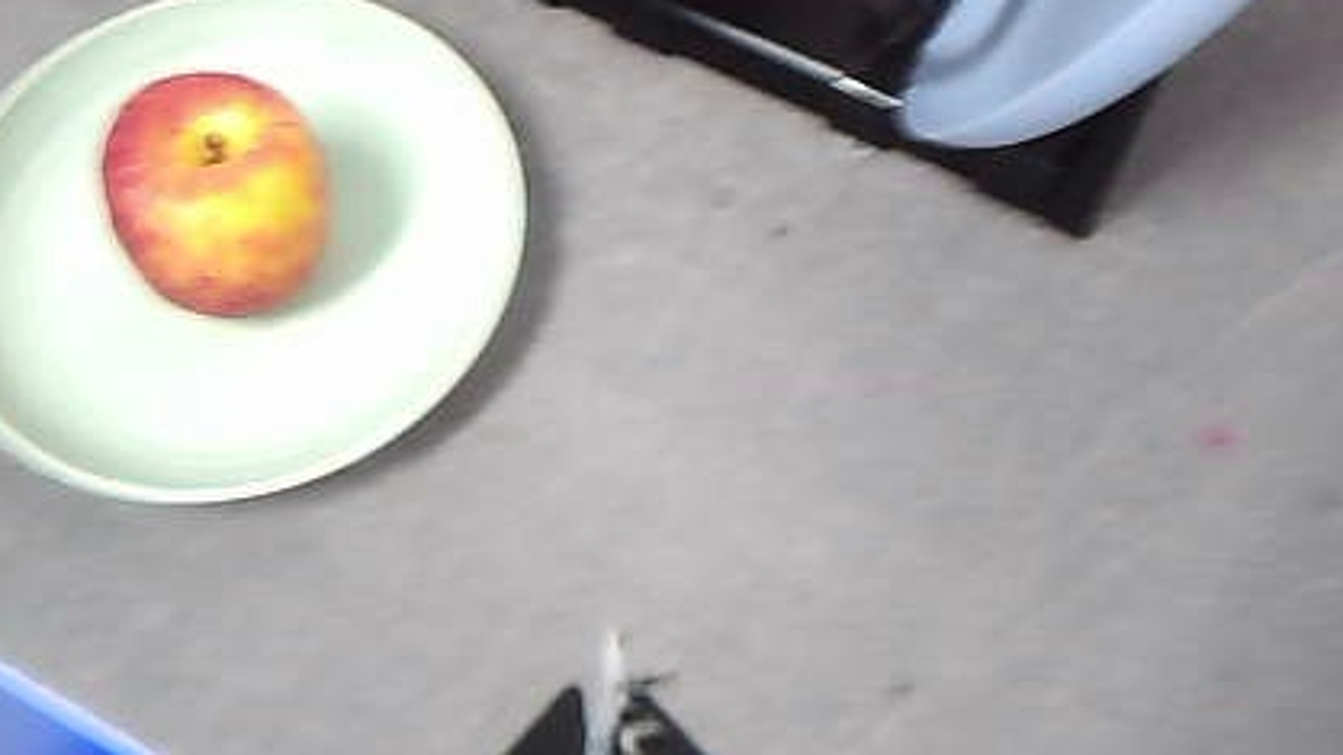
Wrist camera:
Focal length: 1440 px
Physically speaking, which is wider, the apple or the green plate seen at (120, 393)? Return JSON.
Answer:
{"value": "green plate"}
To be placed on the green plate seen at (120, 393), does the apple have to go down or up in the frame? Return JSON.
Answer:
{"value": "down"}
